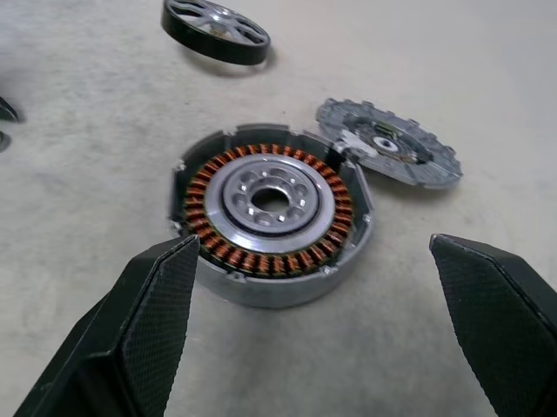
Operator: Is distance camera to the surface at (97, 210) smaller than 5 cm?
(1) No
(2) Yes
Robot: (1)
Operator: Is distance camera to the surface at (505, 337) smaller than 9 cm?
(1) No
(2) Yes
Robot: (2)
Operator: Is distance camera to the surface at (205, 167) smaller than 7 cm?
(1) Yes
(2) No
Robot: (2)
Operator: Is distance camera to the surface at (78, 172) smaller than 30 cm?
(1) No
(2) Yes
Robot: (2)
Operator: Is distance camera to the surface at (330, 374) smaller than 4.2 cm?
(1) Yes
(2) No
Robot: (2)
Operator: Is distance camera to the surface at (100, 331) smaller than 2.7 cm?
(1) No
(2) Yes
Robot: (1)
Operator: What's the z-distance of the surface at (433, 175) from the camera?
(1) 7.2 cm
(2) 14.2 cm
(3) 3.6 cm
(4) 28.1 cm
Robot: (2)
